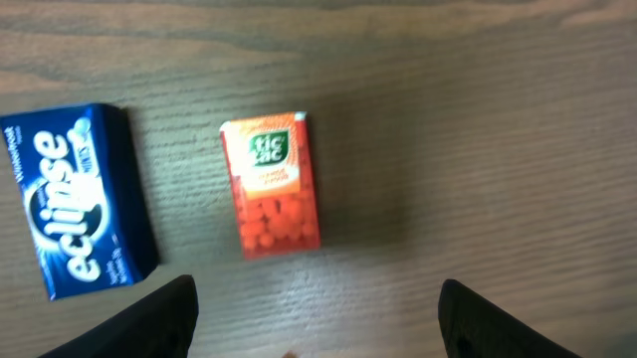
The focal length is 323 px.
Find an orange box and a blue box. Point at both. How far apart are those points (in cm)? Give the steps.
Orange box: pixel (271, 184), depth ≈ 14.2 cm
Blue box: pixel (81, 199), depth ≈ 13.1 cm
Gap across the image ≈ 7.7 cm
Depth gap = 14.2 − 13.1 = 1.1 cm
Straight-line distance = √(gap across the image² + depth gap²) = √(7.7² + 1.1²) = 7.8 cm
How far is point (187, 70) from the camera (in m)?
0.154
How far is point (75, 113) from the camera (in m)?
0.129
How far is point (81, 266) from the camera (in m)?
0.134
